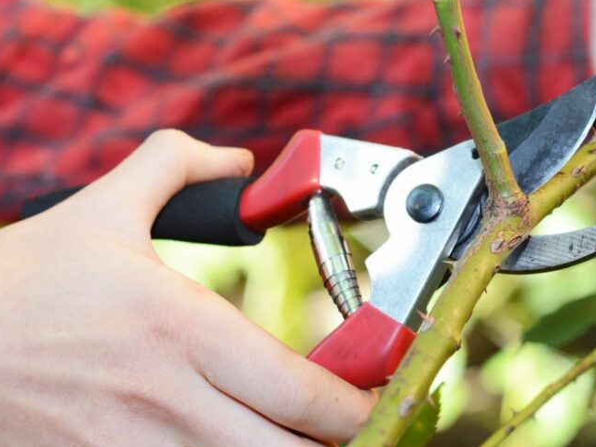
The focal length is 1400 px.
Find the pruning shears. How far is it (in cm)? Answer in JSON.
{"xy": [408, 217], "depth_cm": 44.2}
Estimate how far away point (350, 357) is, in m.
0.417
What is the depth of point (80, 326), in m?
0.418
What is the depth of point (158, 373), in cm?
40.9
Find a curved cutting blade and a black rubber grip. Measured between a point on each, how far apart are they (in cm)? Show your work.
Curved cutting blade: pixel (575, 243), depth ≈ 41.5 cm
Black rubber grip: pixel (186, 213), depth ≈ 45.5 cm
Gap across the image ≈ 12.3 cm
Depth gap = 45.5 − 41.5 = 4.0 cm
Straight-line distance = √(gap across the image² + depth gap²) = √(12.3² + 4.0²) = 12.9 cm
